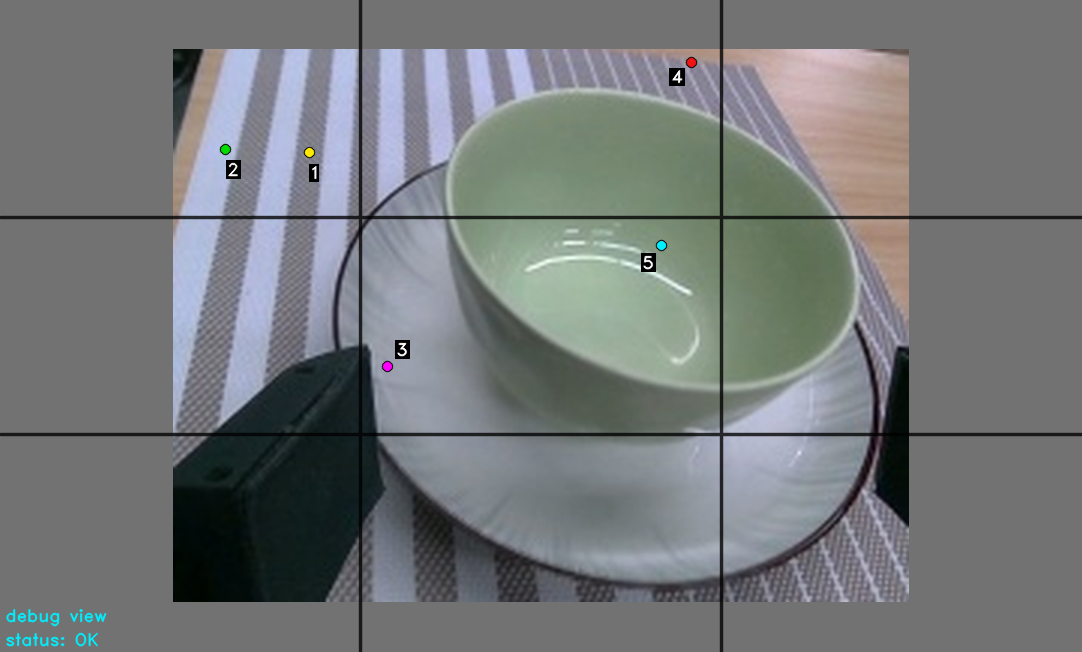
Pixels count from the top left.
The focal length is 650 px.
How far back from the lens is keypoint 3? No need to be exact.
Estimated at 204 millimetres.
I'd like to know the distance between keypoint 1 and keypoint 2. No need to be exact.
Approximately 32 millimetres.
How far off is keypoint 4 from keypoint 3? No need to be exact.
Looks like 299 millimetres.
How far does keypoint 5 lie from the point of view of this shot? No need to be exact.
Close to 246 millimetres.
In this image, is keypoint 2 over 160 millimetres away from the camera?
yep
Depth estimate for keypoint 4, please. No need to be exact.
403 millimetres.
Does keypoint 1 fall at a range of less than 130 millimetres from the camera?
nope
